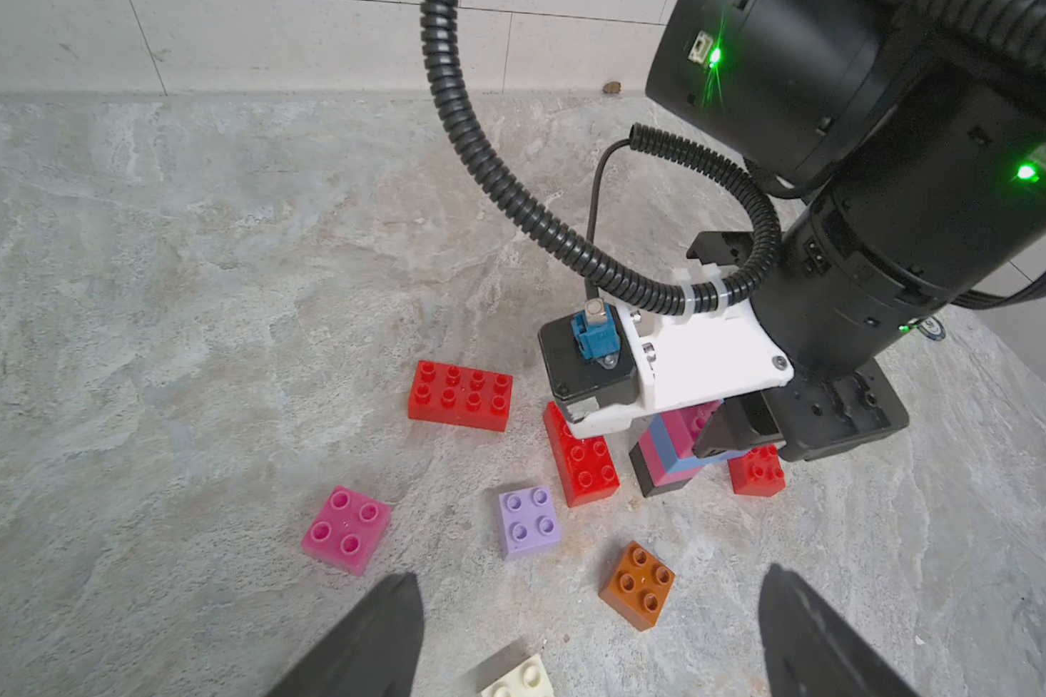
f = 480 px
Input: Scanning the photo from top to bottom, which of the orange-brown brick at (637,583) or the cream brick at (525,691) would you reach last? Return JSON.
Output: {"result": "the cream brick"}
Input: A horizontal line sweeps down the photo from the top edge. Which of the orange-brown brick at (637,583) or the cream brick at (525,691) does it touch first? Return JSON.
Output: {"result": "the orange-brown brick"}
